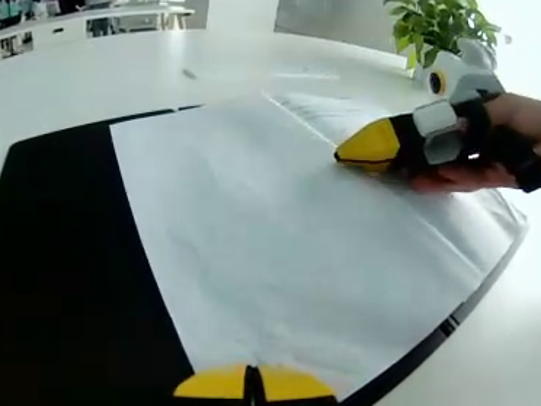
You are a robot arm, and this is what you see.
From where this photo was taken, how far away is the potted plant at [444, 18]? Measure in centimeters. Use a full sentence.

Looking through the camera, the potted plant at [444, 18] is about 64 centimeters away.

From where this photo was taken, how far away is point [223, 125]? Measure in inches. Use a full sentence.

Along the camera's viewing axis, point [223, 125] is 11 inches out.

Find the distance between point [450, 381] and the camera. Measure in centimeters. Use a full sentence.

The range from the camera to point [450, 381] is 12 centimeters.

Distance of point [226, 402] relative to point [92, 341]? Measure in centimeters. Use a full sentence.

The estimated distance from point [226, 402] to point [92, 341] is 8 centimeters.

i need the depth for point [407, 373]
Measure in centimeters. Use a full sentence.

From where the picture was taken, point [407, 373] is about 13 centimeters away.

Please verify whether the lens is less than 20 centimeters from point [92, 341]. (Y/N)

Y

